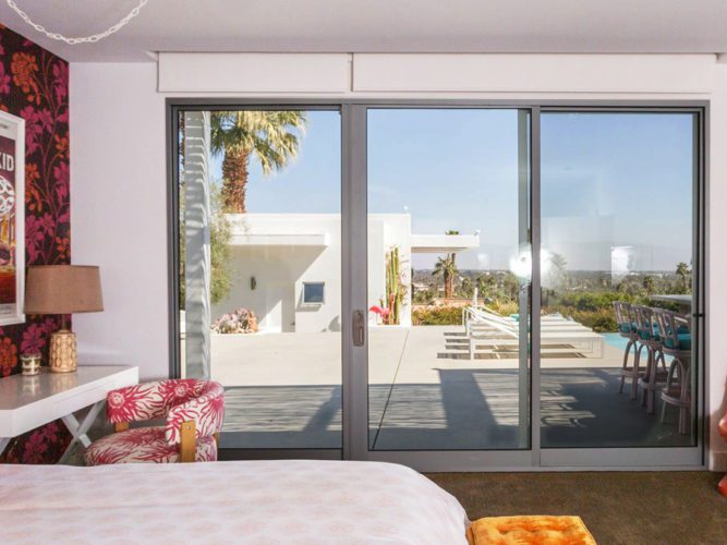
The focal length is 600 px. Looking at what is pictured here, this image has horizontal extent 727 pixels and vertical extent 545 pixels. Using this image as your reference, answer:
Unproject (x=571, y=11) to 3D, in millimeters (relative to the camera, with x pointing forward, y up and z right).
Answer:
(2981, 1295, 1033)

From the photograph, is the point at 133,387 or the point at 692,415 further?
the point at 692,415

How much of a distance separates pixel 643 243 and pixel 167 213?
2967 mm

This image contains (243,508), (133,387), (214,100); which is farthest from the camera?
(214,100)

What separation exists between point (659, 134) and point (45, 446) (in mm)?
4141

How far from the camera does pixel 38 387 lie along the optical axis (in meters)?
2.92

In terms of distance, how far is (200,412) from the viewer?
8.89 feet

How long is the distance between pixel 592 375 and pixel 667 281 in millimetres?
755

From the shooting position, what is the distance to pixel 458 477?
360 cm

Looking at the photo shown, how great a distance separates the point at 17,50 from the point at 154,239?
123 centimetres

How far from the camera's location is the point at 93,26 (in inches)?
125

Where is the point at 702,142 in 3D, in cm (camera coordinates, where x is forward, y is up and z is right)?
(370, 80, 210)

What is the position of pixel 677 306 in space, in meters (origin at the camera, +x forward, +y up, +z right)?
(3.79, -0.22, 1.98)

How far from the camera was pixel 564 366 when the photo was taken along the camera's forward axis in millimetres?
3783

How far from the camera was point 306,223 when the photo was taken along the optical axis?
3.72 m

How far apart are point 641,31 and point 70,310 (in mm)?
3356

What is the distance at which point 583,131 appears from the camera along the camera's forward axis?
3.76 metres

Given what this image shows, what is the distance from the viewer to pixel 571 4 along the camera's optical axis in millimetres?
2905

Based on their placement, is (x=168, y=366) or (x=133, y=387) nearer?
(x=133, y=387)

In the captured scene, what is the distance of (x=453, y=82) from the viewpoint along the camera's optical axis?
3607 mm

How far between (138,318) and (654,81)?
3.44 meters

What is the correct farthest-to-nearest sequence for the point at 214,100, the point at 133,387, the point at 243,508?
the point at 214,100, the point at 133,387, the point at 243,508
